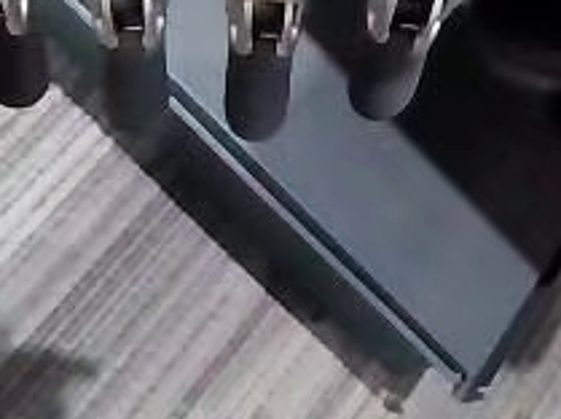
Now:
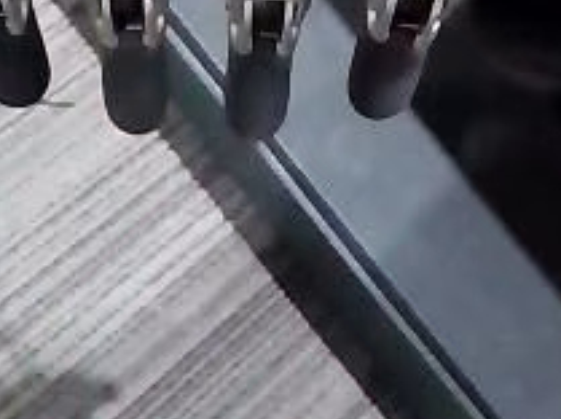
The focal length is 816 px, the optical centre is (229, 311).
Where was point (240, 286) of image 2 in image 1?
[128, 200]
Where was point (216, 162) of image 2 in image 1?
[87, 79]
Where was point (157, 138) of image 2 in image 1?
hidden
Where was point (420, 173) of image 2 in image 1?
hidden
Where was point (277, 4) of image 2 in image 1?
on the gripper
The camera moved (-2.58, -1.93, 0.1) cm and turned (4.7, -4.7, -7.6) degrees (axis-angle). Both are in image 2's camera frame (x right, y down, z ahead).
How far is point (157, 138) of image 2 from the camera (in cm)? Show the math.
Match in image 1: hidden, so can't triangulate
Estimated depth ≈ 62.4 cm
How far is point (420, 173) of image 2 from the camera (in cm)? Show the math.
Match in image 1: hidden, so can't triangulate
Estimated depth ≈ 52.0 cm
